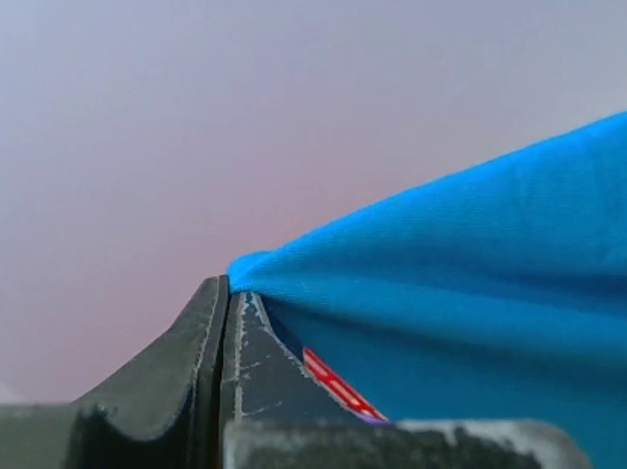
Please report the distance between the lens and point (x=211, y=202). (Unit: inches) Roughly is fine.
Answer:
22 inches from the camera.
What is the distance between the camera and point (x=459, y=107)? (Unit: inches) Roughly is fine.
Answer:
The camera is 23 inches from point (x=459, y=107).
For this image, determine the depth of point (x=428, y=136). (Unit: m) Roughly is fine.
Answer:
Point (x=428, y=136) sits about 0.58 metres away.
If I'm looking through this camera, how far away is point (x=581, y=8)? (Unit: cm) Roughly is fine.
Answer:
Roughly 55 centimetres from the viewpoint.
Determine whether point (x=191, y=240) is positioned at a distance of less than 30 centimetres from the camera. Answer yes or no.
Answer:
no
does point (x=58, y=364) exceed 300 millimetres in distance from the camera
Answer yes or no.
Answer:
yes
